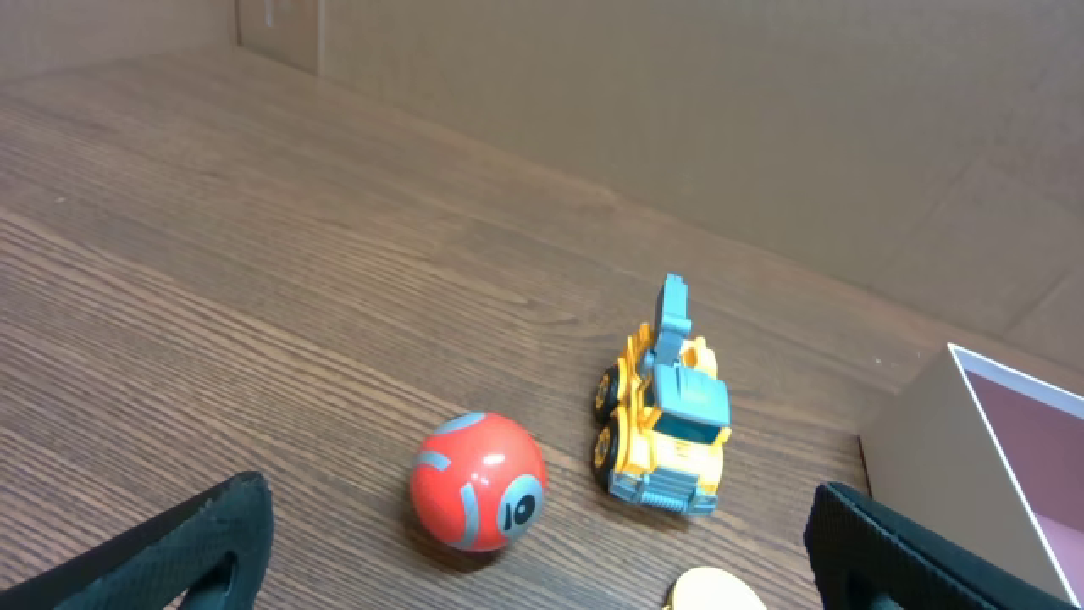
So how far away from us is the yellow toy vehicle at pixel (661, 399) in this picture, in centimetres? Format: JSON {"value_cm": 27}
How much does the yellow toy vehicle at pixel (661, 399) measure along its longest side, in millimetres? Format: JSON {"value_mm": 122}
